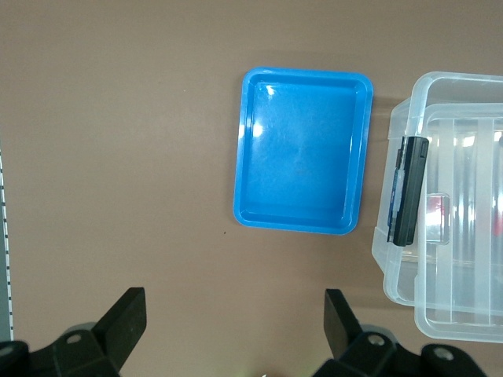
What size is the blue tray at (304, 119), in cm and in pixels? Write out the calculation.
True size ≈ 33.0 cm
Opposite edges: (296, 230), (309, 70)
Size in the image = √((309 - 296)² + (230 - 70)²) = 161 px
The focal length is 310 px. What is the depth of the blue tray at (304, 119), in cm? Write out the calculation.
Distance = focal length · true size / size in the image = 310 · 33.0 / 161 = 63.5 cm
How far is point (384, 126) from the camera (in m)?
0.642
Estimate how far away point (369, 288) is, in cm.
68.9
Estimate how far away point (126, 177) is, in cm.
69.0
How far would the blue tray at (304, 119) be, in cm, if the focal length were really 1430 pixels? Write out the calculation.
Distance = focal length · true size / size in the image = 1430 · 33.0 / 161 = 293.1 cm
